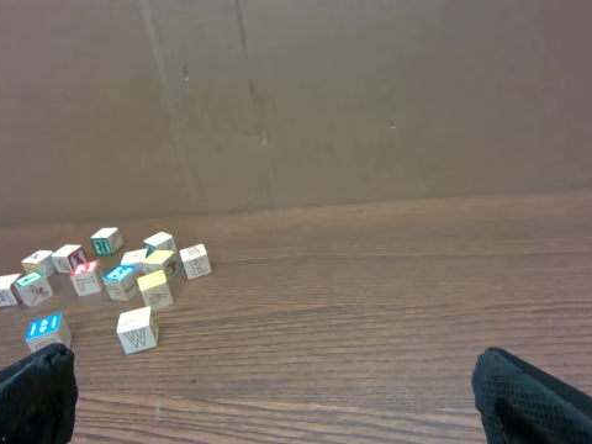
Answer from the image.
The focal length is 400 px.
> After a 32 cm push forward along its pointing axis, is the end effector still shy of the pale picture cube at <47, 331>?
nope
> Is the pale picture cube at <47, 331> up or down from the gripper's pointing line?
down
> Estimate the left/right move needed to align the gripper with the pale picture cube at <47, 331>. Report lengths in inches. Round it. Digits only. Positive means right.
-9
